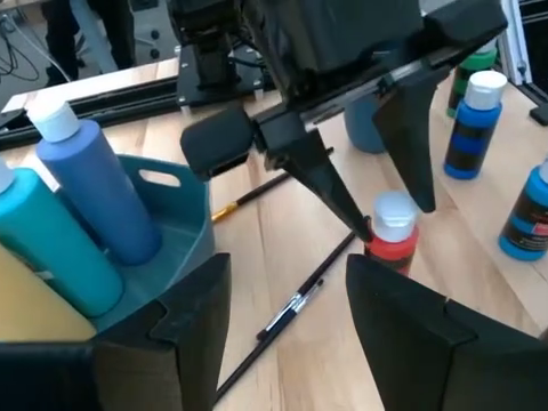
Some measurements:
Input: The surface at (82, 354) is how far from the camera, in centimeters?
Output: 3.4
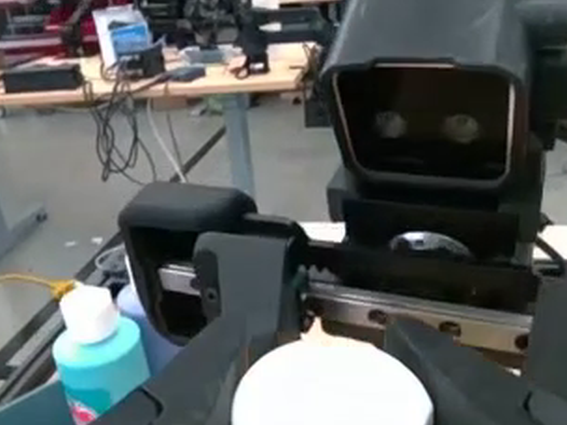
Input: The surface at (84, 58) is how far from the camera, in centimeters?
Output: 240.1
